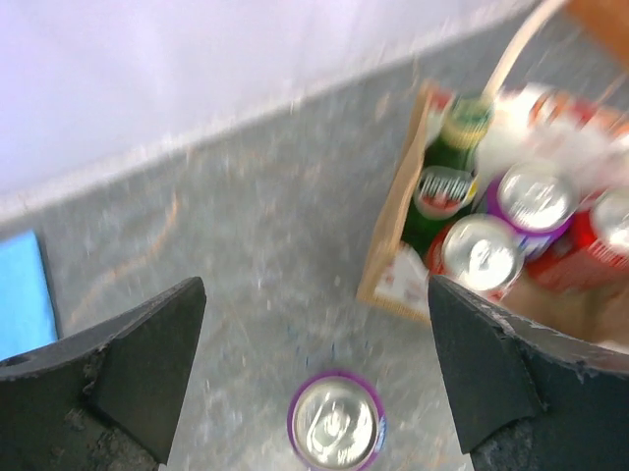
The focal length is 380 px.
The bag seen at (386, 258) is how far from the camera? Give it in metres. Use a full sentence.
The bag seen at (386, 258) lies at roughly 0.249 m from the camera.
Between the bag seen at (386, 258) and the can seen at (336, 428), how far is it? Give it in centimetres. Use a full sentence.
The distance separating the can seen at (336, 428) and the bag seen at (386, 258) is roughly 11.1 cm.
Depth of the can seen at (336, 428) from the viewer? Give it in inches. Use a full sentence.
The depth of the can seen at (336, 428) is 9.3 in.
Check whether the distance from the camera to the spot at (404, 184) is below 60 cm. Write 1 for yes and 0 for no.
1
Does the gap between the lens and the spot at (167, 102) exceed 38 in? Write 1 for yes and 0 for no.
0
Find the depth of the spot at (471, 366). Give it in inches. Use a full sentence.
The z-distance from the camera to the spot at (471, 366) is 4.2 in.
